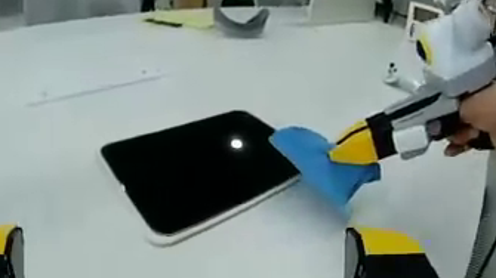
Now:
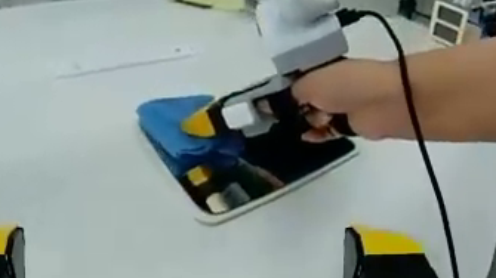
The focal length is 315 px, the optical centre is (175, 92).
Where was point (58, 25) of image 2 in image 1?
[34, 50]
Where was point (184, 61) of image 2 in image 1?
[154, 81]
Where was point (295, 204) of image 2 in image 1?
[259, 217]
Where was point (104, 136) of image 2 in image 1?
[75, 159]
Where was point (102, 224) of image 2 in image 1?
[73, 242]
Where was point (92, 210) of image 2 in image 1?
[63, 230]
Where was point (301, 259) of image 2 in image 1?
[264, 270]
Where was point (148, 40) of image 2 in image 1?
[120, 62]
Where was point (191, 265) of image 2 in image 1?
out of view
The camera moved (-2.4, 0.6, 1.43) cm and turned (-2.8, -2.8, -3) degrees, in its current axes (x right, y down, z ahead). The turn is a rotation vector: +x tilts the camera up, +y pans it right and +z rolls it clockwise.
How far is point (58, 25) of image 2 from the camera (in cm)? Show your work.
In image 1: (34, 50)
Lens distortion: too large to triangulate
Estimated depth ≈ 72.4 cm
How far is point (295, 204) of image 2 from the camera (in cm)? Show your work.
In image 1: (259, 217)
Lens distortion: too large to triangulate
Estimated depth ≈ 26.9 cm
